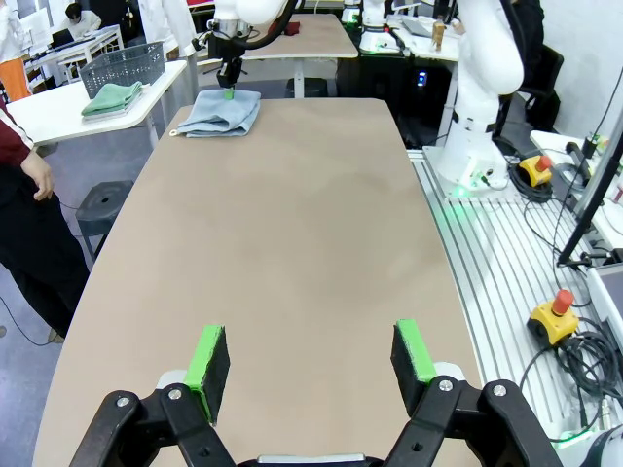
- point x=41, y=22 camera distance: 2.74 metres
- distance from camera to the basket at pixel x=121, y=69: 1.04 metres
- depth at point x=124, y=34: 3.26 metres
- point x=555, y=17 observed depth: 2.15 metres
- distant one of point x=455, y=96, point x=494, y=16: point x=455, y=96
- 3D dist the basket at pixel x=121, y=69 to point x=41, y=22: 3.67 metres
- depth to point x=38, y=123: 1.02 metres
